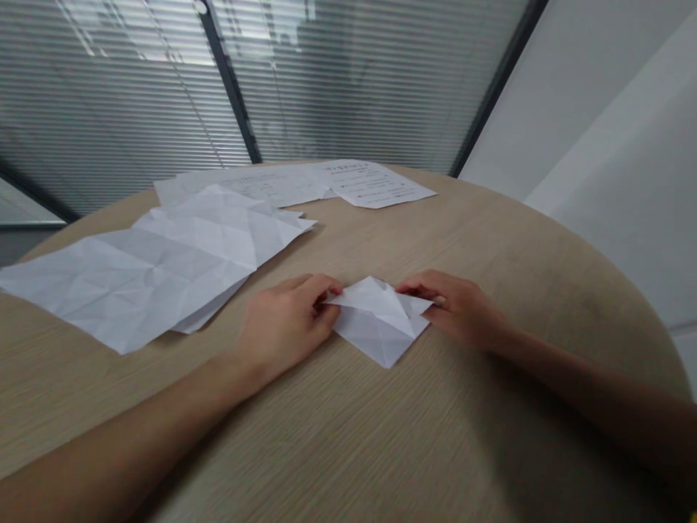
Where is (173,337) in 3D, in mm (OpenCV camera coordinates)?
(-173, 101, 244)

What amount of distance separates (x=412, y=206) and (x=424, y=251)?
16.6 cm

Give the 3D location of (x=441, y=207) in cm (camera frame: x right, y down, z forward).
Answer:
(19.4, -14.9, 46.6)

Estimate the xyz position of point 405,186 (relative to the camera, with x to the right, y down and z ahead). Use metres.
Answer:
(0.135, -0.229, 0.531)

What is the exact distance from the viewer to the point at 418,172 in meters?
0.630

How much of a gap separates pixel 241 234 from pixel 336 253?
5.21 inches

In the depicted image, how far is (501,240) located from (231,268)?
42.5 centimetres

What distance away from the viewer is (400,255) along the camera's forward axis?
0.350 meters

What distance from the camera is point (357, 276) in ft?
1.040

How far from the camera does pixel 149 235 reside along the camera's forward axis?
337 millimetres

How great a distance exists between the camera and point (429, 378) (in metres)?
0.216

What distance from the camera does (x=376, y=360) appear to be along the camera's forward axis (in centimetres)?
21.1

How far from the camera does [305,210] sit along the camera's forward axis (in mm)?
432

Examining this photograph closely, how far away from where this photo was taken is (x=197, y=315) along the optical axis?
0.250m

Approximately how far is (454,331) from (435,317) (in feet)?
0.077

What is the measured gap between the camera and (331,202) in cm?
46.1
